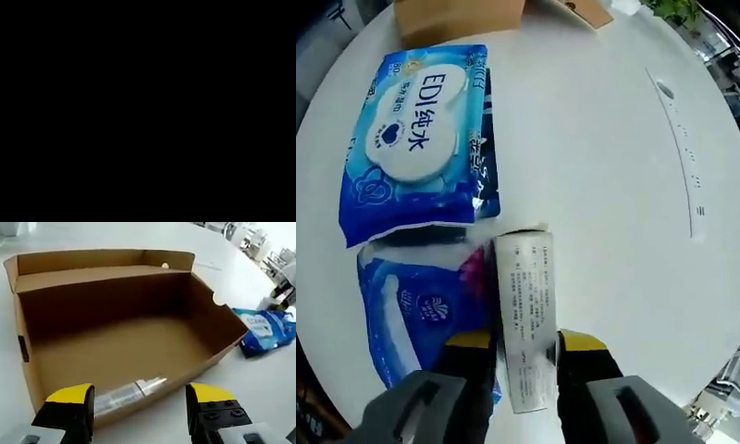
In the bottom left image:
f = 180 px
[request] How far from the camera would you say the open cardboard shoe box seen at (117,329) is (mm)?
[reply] About 295 mm
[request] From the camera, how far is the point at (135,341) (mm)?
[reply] About 291 mm
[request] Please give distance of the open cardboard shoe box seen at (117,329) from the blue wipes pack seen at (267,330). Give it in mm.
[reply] About 349 mm
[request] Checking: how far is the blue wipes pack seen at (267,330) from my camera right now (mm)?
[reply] About 378 mm
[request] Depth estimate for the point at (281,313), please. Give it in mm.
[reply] About 430 mm
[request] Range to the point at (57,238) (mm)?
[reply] About 422 mm
